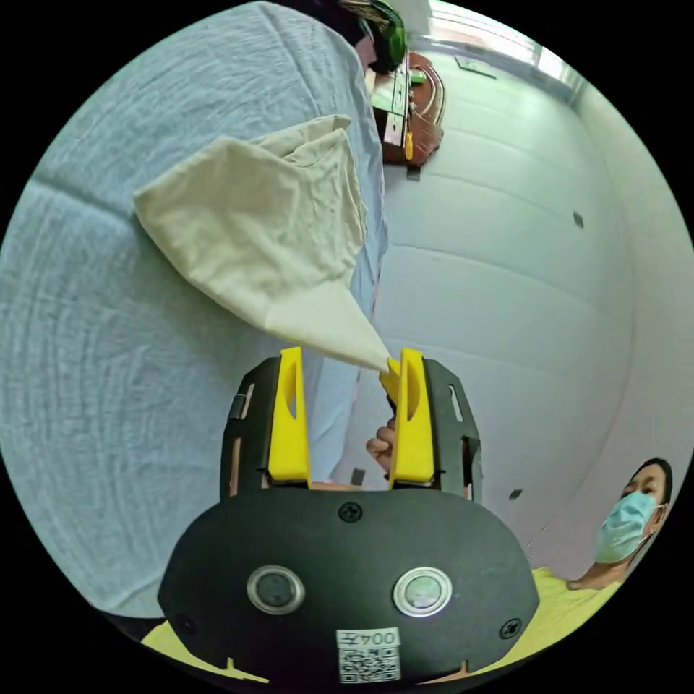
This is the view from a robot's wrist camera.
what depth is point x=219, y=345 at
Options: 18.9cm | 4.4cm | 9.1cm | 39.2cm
18.9cm
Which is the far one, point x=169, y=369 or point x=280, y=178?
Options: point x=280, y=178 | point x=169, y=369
point x=280, y=178
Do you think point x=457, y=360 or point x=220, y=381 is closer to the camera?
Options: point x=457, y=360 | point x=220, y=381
point x=220, y=381
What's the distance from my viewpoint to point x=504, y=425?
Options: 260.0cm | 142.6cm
142.6cm
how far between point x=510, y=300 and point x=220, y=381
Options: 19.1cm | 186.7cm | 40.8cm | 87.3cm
186.7cm
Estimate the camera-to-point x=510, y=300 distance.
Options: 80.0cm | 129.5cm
129.5cm
